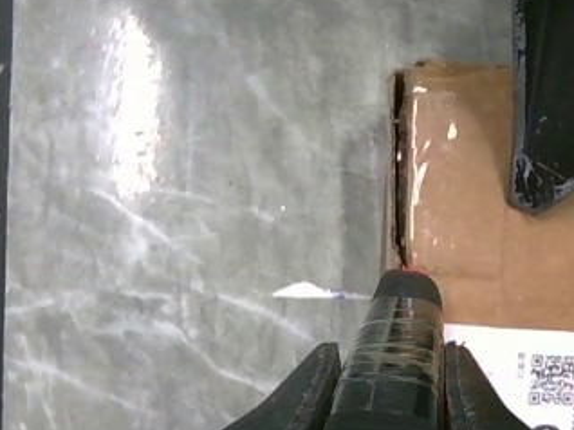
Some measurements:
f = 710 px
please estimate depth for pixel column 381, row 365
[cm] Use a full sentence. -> The camera sees pixel column 381, row 365 at a depth of 12.3 cm.
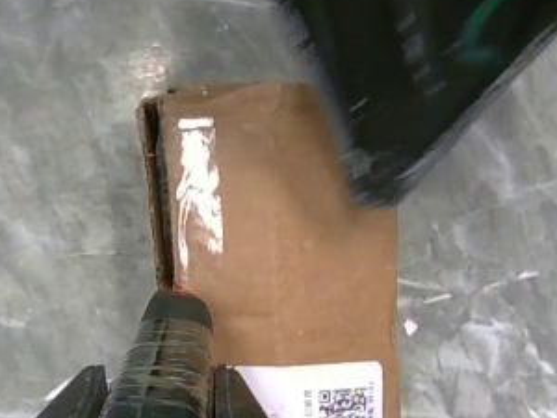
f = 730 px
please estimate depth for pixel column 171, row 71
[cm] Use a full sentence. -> The camera sees pixel column 171, row 71 at a depth of 28.9 cm.
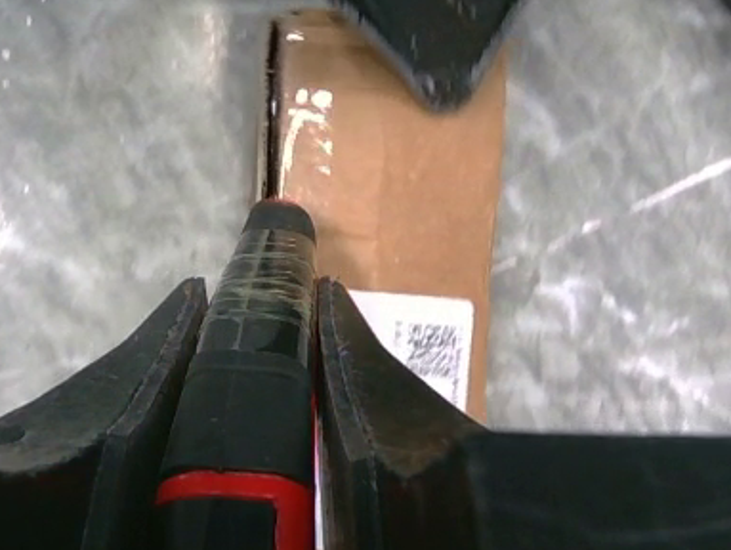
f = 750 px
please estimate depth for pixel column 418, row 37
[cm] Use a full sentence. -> The camera sees pixel column 418, row 37 at a depth of 19.6 cm.
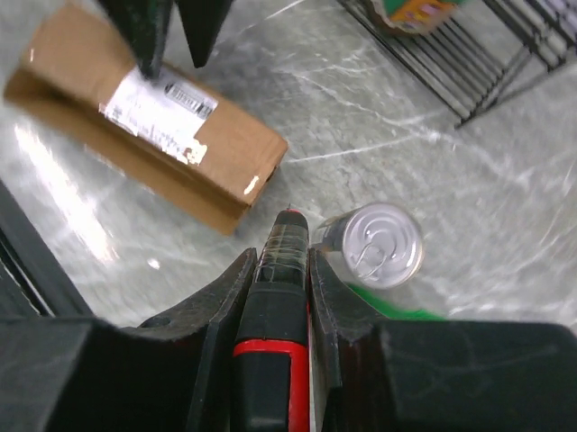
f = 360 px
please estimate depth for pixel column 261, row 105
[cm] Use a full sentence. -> The camera sees pixel column 261, row 105 at a depth of 40.5 cm.
